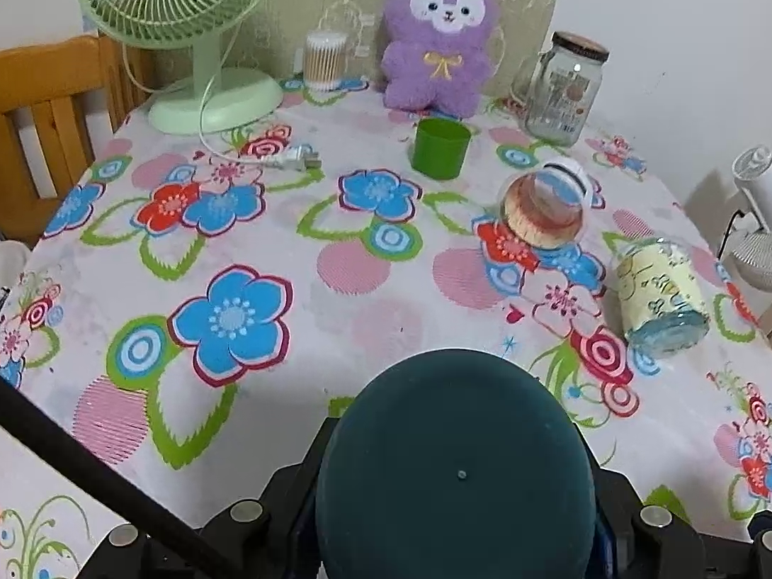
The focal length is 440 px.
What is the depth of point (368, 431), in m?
0.080
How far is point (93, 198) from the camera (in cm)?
30.4
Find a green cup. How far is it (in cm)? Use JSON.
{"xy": [440, 139], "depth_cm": 37.7}
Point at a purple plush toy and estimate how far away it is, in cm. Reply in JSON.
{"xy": [440, 15], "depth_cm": 42.7}
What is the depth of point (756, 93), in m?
0.619
